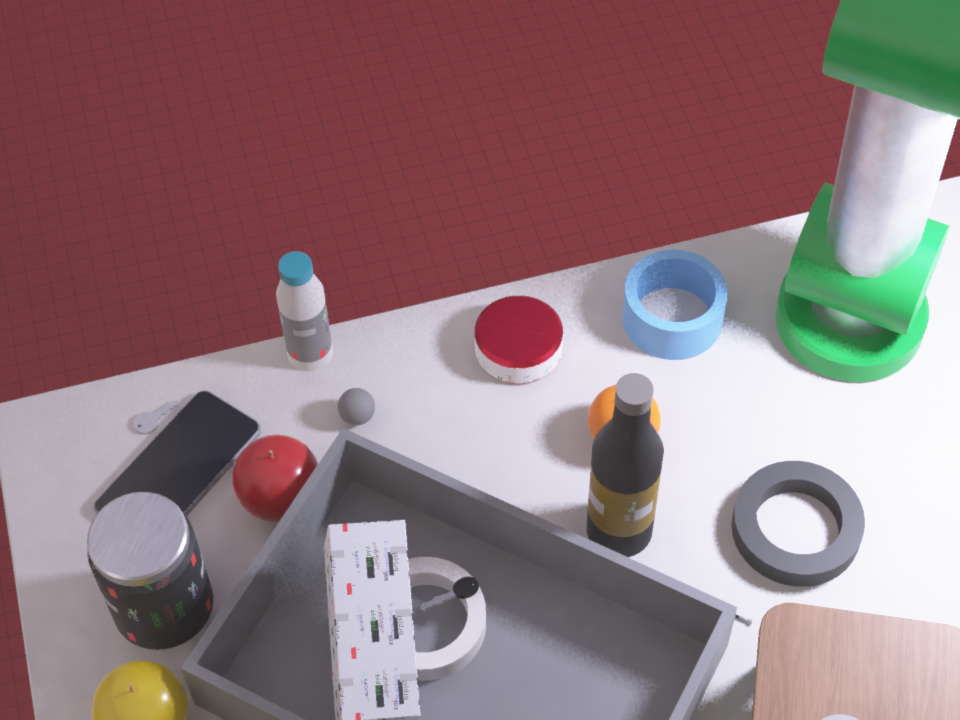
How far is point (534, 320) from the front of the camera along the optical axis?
5.375ft

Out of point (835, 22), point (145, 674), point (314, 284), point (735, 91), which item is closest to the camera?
point (835, 22)

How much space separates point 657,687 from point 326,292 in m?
1.340

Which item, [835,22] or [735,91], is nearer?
[835,22]

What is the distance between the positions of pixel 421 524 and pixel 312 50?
159.8cm

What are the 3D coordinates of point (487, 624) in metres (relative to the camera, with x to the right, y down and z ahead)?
(0.007, 0.231, 1.496)

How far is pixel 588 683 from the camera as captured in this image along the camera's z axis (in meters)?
1.464

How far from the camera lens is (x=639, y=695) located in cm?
145.7

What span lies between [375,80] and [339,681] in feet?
5.731

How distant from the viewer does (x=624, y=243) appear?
2.728 m

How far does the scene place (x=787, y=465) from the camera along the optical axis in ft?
5.108

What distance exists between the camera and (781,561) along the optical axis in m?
1.502

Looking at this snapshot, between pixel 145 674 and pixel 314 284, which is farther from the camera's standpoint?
pixel 314 284

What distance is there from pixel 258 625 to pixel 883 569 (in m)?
0.554

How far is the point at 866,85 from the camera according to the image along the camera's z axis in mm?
1294

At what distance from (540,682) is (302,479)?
273 millimetres

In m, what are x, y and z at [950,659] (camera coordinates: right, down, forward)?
(0.378, 0.240, 1.378)

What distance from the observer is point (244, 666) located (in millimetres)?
1477

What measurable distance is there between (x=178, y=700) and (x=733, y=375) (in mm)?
604

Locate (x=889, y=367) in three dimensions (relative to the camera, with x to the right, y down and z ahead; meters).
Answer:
(0.386, 0.007, 1.620)

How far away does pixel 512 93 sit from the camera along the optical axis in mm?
2912

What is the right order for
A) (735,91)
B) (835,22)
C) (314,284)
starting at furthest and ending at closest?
(735,91)
(314,284)
(835,22)

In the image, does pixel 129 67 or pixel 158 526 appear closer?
pixel 158 526
